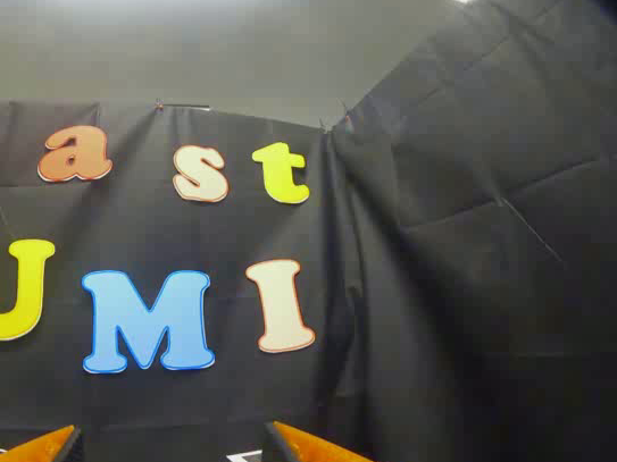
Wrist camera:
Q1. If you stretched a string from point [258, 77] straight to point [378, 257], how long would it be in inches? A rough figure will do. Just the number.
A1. 71

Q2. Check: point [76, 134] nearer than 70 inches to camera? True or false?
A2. True

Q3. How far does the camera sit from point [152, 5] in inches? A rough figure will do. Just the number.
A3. 67

